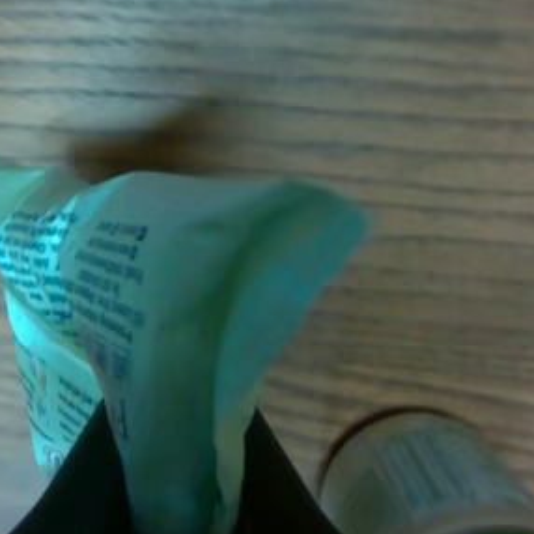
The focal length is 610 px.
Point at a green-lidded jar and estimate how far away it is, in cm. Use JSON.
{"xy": [415, 480], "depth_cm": 17.9}
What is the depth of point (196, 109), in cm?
19.3
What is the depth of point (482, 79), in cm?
19.1
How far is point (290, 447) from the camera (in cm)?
21.9
